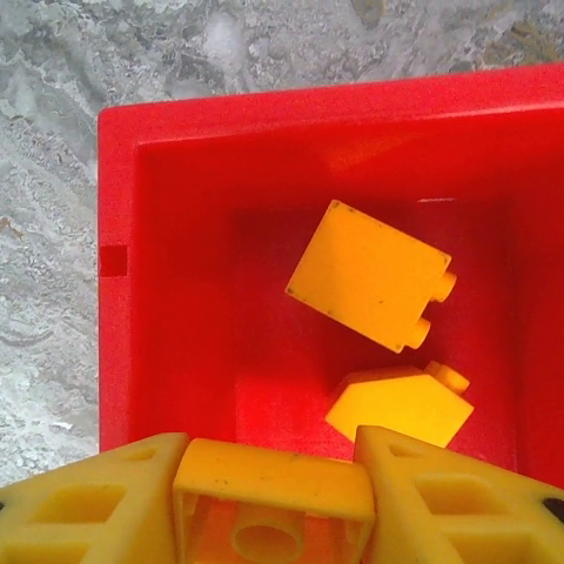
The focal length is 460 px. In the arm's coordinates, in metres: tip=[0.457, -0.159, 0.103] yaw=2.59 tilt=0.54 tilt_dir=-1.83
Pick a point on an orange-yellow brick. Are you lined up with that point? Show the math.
Orange-yellow brick: at (274, 511)
Where the gripper would land: (268, 456)
Error right in the image ~ 0.004 m
Error up in the image ~ -0.003 m
Image right, in the arm's axes = (cos(yaw), sin(yaw)) = (cos(2.59), sin(2.59)) = (-0.852, 0.524)
Image up, in the arm's axes = (-sin(yaw), cos(yaw)) = (-0.524, -0.852)
Move = error right * image right + error up * image up = 0.004 * (-0.852, 0.524) + (-0.003) * (-0.524, -0.852) = (-0.002, 0.005) m
Goal = tip + move = (0.457, -0.159) + (-0.002, 0.005) = (0.455, -0.154) m
Length of the move = sqrt((-0.002)**2 + 0.005**2) = 0.005 m
Lined up (within 0.02 m)? 0.005 < 0.02, so yes
